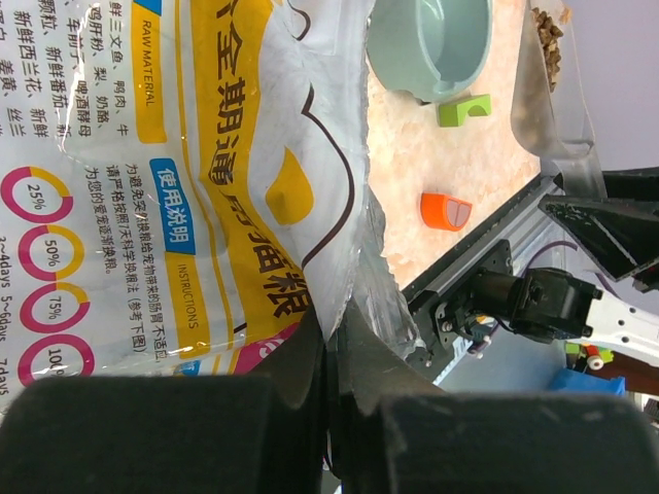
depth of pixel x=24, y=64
I'd estimate 19.8 centimetres.
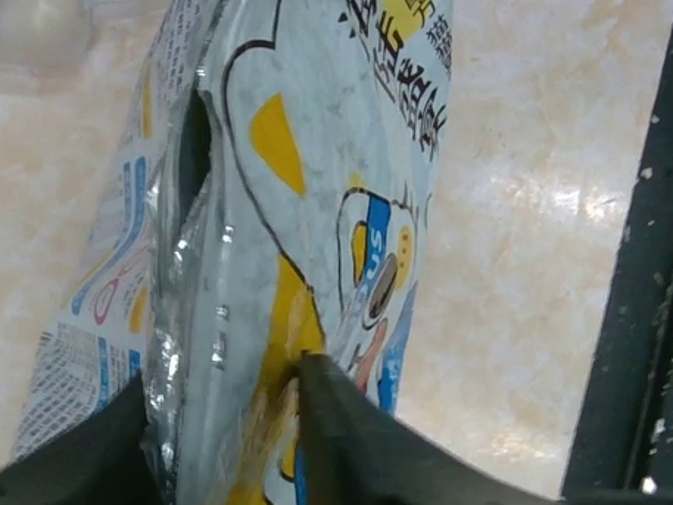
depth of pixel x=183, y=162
I'd estimate 11.5 centimetres.
